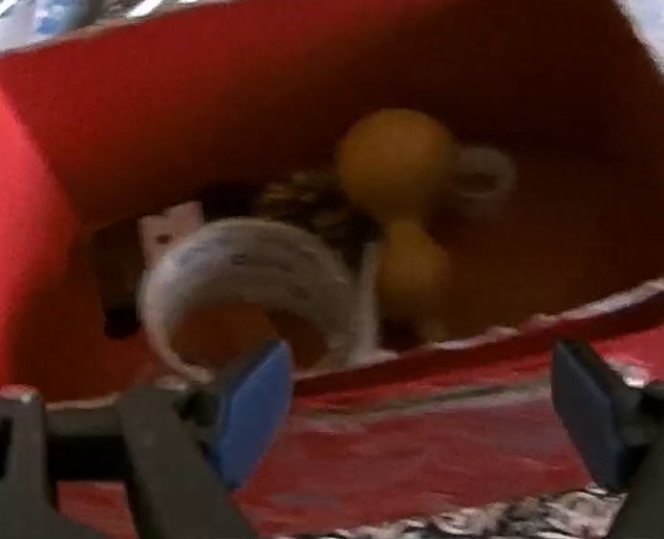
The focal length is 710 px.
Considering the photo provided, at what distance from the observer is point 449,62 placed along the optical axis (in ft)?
1.08

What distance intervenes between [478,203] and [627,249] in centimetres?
7.7

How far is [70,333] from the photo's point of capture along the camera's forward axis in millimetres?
359

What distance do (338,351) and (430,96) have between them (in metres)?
0.13

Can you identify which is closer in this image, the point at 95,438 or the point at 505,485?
the point at 95,438

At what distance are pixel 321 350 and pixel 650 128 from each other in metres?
0.17

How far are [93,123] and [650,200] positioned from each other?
0.871ft

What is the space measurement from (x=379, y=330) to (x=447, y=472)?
0.10 metres

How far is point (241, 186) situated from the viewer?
0.38 metres

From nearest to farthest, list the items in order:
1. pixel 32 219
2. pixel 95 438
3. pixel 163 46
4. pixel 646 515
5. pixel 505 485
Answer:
pixel 646 515 → pixel 95 438 → pixel 505 485 → pixel 163 46 → pixel 32 219

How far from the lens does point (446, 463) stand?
0.23 meters

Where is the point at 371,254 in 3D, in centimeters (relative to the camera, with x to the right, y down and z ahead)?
(1.8, -0.7, 33.3)

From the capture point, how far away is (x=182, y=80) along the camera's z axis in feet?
1.07

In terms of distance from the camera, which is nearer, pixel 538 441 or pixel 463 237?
pixel 538 441

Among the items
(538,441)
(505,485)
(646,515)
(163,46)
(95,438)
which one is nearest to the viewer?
(646,515)

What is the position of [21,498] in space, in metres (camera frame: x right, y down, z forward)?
(-0.035, 0.026, 0.072)

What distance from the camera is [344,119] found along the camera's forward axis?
354 millimetres

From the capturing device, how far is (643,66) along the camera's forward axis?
243 millimetres

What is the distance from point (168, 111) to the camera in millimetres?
342

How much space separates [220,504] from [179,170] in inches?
12.39

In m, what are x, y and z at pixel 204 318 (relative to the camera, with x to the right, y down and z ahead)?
(-0.059, 0.023, 0.328)

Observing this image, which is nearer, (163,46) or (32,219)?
(163,46)

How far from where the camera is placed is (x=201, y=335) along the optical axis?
0.33m
